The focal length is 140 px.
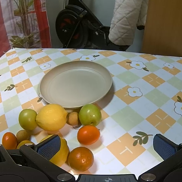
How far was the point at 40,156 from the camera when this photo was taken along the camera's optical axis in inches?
2.91

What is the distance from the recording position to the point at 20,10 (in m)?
0.89

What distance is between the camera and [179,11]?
1.486 feet

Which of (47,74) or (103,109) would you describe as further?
(47,74)

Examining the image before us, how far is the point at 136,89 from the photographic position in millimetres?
381

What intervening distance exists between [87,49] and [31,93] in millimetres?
303

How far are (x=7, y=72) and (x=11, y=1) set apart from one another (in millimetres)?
709

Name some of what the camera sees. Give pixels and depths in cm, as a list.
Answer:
- green apple (27,119): 27.8 cm
- big lemon (51,117): 27.0 cm
- worktop (152,91): 37.1 cm
- beige plate (75,83): 40.7 cm
- small brown fruit (73,118): 29.4 cm

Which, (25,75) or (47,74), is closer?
(47,74)

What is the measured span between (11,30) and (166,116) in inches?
45.05

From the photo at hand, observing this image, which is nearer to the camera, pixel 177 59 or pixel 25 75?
pixel 25 75

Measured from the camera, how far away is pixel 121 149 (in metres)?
0.26

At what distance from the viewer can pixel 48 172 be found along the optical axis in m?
0.06

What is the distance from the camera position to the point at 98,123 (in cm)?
28.3

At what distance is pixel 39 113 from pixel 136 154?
0.21 m

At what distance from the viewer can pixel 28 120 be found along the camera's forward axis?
279 mm

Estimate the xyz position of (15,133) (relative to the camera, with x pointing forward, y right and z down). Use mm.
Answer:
(295, -182, 96)

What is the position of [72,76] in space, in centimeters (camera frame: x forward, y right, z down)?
(42.8, -5.6, -4.3)
